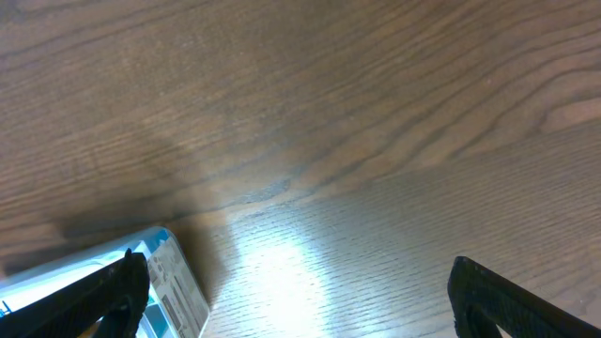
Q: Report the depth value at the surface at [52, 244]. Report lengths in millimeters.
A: 305
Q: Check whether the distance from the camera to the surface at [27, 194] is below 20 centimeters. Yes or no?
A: No.
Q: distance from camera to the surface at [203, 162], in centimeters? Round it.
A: 28
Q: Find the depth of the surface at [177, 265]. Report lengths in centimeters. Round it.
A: 27
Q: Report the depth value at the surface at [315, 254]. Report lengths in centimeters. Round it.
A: 29
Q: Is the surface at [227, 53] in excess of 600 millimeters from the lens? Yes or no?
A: No.
